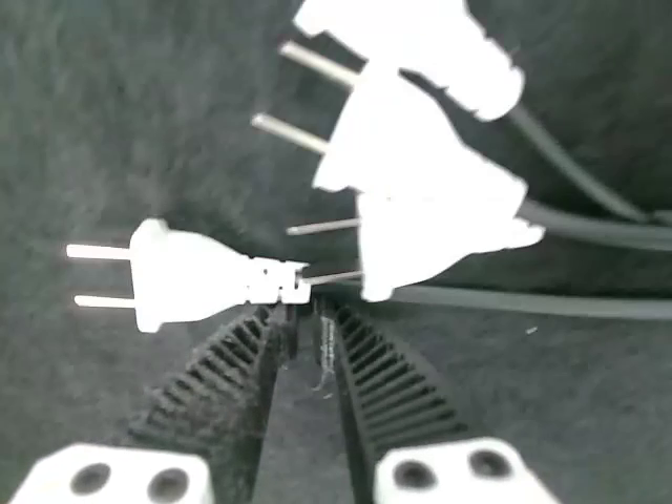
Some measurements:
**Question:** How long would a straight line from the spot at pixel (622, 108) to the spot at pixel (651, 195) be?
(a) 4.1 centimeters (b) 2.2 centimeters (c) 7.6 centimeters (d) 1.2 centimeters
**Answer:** b

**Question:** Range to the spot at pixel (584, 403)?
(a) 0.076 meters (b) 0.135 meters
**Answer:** b

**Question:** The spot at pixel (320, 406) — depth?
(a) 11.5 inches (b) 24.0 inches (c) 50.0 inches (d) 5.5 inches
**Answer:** d

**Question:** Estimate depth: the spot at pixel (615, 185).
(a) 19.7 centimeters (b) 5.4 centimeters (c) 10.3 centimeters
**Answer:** c

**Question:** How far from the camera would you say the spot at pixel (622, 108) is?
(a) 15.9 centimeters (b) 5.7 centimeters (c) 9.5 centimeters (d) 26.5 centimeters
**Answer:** c

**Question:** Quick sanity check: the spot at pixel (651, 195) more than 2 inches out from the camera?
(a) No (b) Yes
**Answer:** b

